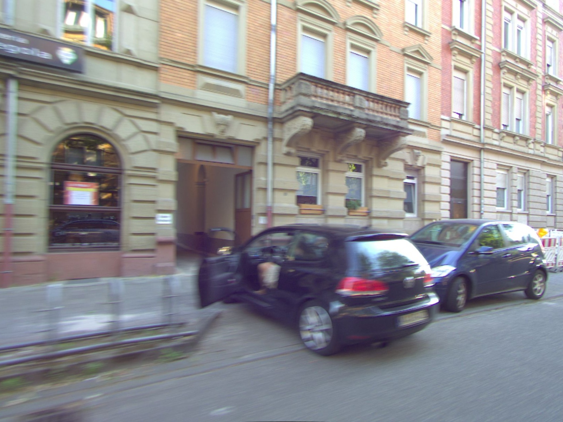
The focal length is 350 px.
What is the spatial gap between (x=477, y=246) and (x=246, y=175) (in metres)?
6.64

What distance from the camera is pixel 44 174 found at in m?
7.72

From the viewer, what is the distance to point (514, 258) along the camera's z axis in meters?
6.75

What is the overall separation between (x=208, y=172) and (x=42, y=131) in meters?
6.79

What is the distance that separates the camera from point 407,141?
12889 mm

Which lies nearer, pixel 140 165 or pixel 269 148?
pixel 140 165

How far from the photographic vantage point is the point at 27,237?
7284 mm

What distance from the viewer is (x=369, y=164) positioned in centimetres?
1203

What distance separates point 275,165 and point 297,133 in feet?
3.56

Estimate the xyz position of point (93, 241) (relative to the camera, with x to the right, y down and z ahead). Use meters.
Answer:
(-4.91, 0.75, 9.14)

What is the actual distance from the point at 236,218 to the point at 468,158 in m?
10.9

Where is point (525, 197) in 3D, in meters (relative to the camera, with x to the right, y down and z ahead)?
(12.47, -0.68, 17.46)

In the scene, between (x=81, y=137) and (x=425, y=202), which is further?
(x=425, y=202)

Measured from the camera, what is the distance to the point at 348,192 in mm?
12074

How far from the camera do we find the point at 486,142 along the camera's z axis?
49.9 feet

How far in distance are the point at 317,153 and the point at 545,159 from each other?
14.9m

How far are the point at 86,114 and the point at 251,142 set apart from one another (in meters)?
4.14

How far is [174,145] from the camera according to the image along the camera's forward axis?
8.73 m

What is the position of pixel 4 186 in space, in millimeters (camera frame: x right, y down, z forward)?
(-5430, -452, 6910)

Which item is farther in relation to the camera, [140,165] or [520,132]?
[520,132]

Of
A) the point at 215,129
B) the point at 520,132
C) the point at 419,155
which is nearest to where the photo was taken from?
the point at 215,129

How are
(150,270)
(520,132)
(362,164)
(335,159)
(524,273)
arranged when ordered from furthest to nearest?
(520,132) > (362,164) > (335,159) > (150,270) > (524,273)

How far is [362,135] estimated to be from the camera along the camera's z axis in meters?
11.8
